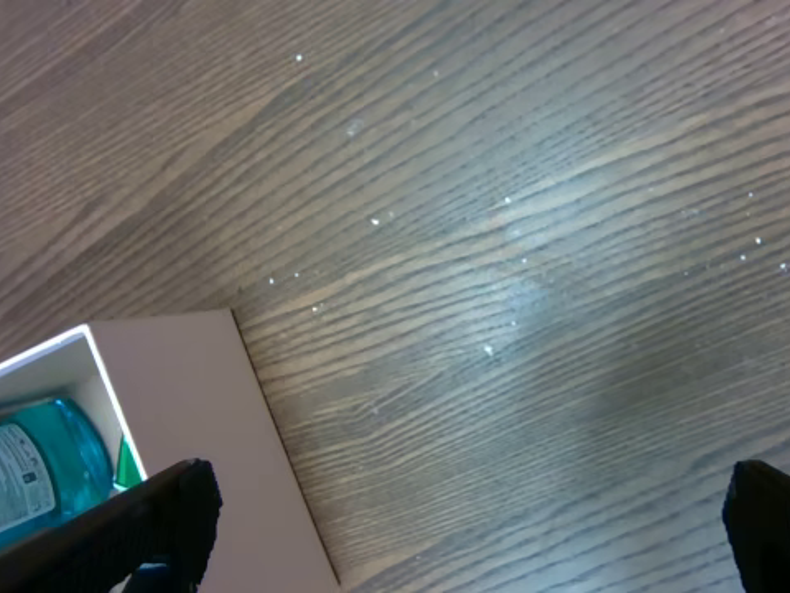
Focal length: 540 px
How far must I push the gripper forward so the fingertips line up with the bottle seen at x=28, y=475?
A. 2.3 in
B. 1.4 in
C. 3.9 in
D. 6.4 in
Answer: D. 6.4 in
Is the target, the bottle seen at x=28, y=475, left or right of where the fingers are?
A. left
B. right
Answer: A. left
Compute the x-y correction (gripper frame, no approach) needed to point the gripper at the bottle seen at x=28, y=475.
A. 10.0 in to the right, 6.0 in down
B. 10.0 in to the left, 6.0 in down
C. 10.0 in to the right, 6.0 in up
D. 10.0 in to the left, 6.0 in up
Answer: B. 10.0 in to the left, 6.0 in down
